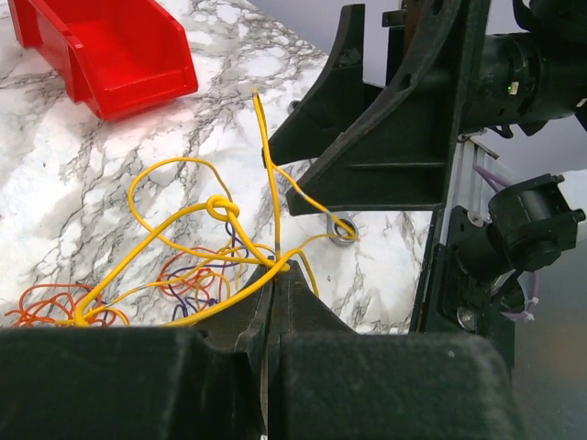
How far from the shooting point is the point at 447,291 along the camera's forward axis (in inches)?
17.32

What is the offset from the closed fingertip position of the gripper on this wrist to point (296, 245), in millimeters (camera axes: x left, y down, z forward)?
(-7, 4, 247)

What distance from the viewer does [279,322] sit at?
0.083 m

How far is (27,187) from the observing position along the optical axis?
312 mm

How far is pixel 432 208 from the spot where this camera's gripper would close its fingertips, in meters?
0.090

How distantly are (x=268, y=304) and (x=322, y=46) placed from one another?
65.7 centimetres

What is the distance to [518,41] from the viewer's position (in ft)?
0.674

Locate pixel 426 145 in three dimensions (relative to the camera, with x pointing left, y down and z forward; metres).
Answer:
(-0.066, -0.040, 0.182)

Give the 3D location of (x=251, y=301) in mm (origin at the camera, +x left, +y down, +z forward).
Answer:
(12, 21, 97)

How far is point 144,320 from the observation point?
0.294 metres

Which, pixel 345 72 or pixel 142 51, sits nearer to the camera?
pixel 345 72

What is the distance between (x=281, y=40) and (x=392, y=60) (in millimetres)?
425

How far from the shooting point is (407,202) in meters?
0.188

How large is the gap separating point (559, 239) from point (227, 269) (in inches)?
13.39

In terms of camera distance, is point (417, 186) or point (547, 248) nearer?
point (417, 186)

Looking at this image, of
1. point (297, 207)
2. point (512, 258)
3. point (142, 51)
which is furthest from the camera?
point (142, 51)

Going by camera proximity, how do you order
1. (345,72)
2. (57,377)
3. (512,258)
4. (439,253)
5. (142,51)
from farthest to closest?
1. (439,253)
2. (142,51)
3. (512,258)
4. (345,72)
5. (57,377)

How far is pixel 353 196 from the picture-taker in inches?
7.46

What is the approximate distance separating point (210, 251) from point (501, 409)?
0.336m

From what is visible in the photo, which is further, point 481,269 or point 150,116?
point 481,269

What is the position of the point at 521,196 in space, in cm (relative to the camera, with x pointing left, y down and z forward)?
(-24.6, -3.0, 38.8)

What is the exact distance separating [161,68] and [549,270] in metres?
0.630

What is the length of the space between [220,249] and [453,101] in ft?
0.831

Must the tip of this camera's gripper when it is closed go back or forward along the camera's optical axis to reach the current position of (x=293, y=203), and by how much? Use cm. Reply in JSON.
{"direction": "forward", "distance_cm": 3.5}

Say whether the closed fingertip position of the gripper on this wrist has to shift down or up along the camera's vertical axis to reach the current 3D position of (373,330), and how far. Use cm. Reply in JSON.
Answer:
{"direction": "down", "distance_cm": 9.3}

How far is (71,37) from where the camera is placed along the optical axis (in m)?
0.318

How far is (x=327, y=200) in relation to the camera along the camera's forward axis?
18.7 cm
